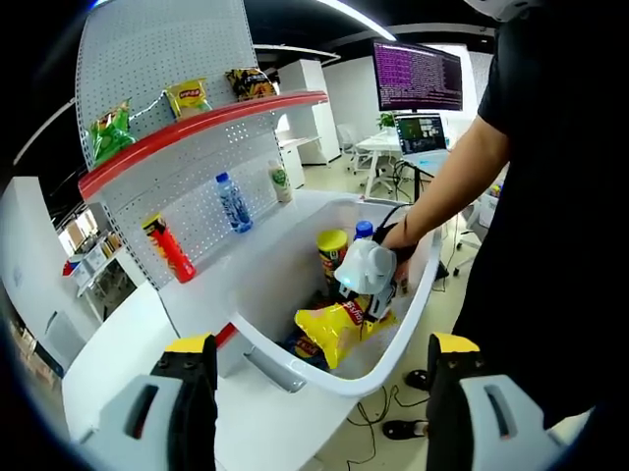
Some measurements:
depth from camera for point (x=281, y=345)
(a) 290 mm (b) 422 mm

(b) 422 mm

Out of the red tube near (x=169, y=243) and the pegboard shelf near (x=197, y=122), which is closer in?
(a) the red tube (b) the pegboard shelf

(b) the pegboard shelf

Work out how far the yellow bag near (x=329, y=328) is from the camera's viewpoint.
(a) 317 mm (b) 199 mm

(a) 317 mm

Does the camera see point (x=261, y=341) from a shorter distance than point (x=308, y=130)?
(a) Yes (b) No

(a) Yes

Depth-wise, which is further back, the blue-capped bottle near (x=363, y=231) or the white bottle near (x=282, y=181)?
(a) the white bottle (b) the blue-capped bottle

(a) the white bottle

